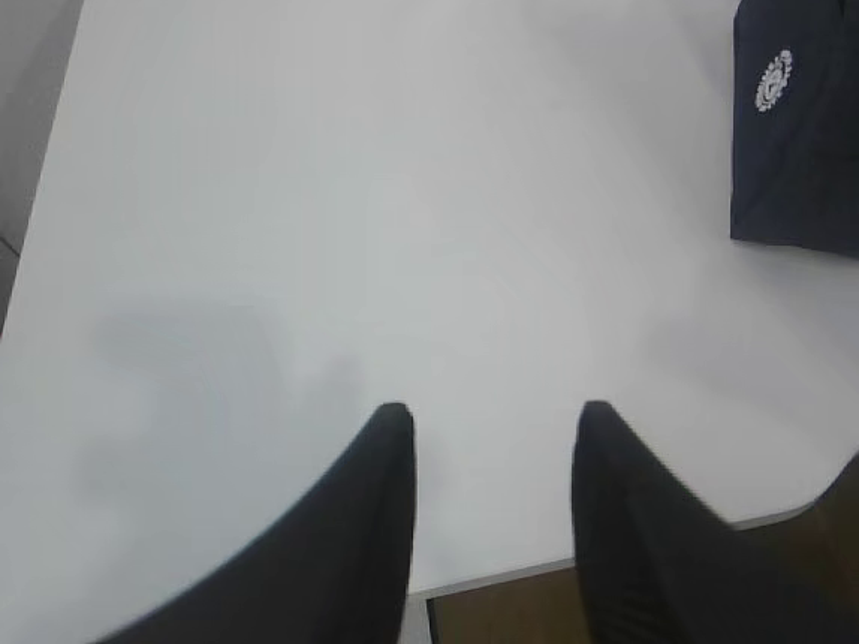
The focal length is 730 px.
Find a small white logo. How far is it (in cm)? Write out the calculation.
Location: (775, 75)
Edges: (759, 111), (789, 49)
Span in pixels = sqrt((789 - 759)^2 + (111 - 49)^2) = 69 px
Real span: about 3.6 cm
Distance from the camera = focal length * real span / span in pixels = 730 * 3.6 / 69 = 38.1 cm
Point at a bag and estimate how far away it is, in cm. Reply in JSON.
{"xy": [846, 18], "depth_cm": 30.5}
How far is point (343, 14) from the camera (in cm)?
59.9
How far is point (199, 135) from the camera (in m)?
0.520
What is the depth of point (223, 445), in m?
0.371
